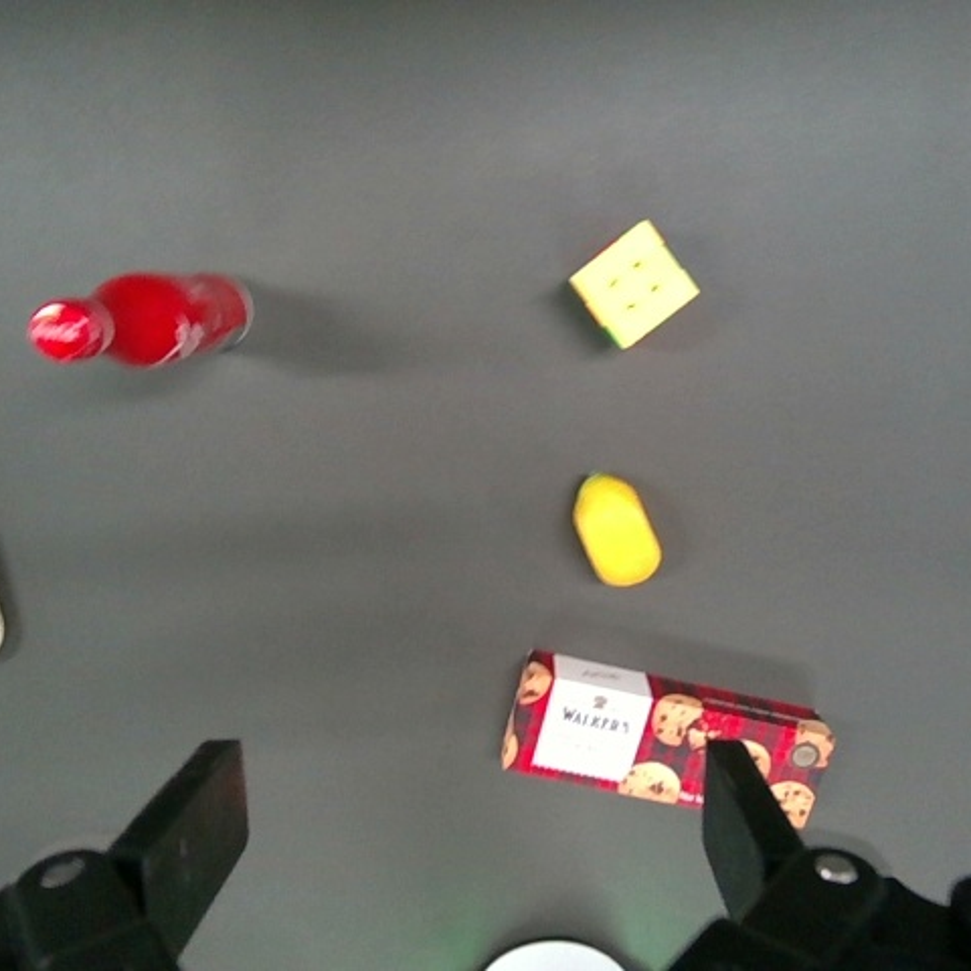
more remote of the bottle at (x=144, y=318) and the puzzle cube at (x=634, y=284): the puzzle cube
